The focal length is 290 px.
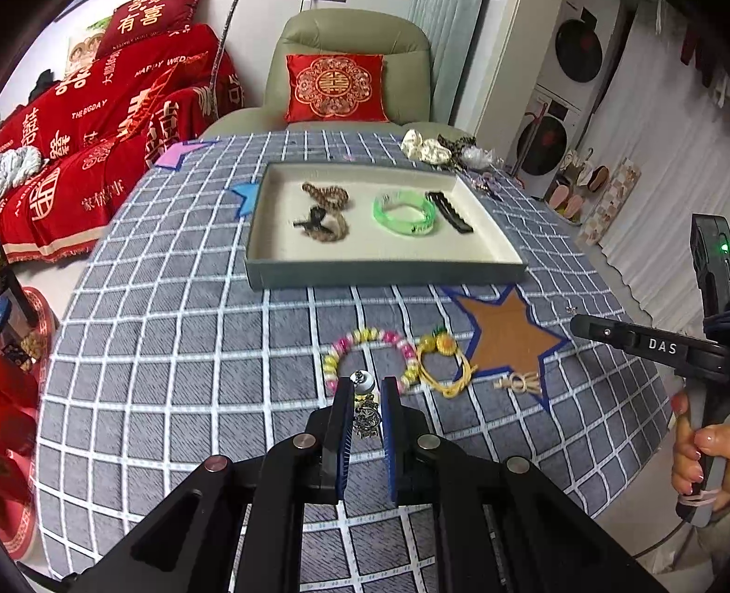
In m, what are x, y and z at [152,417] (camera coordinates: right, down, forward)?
(-0.157, 0.086, 0.154)

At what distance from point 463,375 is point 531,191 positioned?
2192 mm

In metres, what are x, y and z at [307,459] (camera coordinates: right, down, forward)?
(-0.016, 0.046, 0.071)

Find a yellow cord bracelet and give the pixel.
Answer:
(442, 361)

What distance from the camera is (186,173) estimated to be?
1.245 ft

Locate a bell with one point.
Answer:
[365,383]

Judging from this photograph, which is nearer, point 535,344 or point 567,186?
point 535,344

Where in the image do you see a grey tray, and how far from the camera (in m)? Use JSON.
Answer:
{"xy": [388, 273], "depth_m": 0.256}

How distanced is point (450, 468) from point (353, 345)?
0.163 meters

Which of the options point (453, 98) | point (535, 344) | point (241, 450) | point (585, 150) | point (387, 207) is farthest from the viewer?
point (585, 150)

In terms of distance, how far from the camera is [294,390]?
192mm

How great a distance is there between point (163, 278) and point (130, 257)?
7.4 cm

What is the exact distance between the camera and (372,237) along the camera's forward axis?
0.313m

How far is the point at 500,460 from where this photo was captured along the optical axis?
174 mm

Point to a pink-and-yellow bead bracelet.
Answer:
(369, 336)

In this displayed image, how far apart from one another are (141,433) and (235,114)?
98.7 centimetres

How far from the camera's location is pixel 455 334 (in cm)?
24.6

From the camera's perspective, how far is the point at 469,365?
227mm

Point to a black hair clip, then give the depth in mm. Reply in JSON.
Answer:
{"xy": [449, 209], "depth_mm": 373}

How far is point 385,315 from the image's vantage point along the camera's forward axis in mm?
245

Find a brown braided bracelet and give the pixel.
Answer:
[327,199]

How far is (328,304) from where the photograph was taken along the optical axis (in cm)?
24.4

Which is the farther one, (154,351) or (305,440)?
(154,351)
